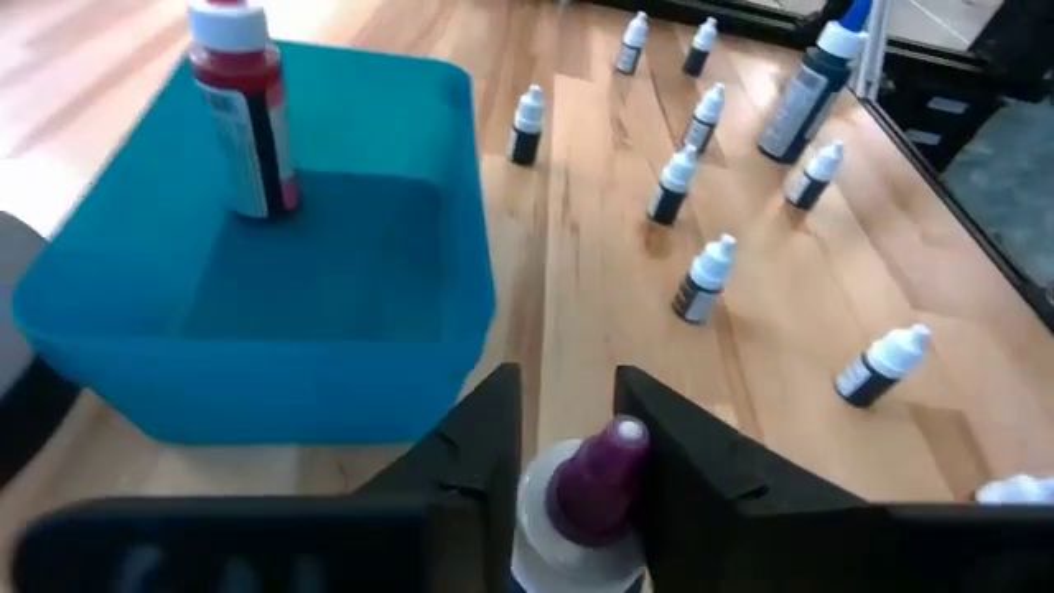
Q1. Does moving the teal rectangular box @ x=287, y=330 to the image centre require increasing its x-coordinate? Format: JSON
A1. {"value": "yes"}

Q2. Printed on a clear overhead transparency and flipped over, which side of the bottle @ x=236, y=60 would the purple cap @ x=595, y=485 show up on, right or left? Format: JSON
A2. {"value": "left"}

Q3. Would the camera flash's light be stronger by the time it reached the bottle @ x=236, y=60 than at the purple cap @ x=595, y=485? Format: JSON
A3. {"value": "no"}

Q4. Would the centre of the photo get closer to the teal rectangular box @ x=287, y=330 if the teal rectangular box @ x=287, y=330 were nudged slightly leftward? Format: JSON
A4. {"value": "no"}

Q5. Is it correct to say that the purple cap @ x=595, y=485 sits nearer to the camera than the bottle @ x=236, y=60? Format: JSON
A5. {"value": "yes"}

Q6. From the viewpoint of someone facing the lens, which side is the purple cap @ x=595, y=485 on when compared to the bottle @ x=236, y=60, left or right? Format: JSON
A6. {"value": "left"}

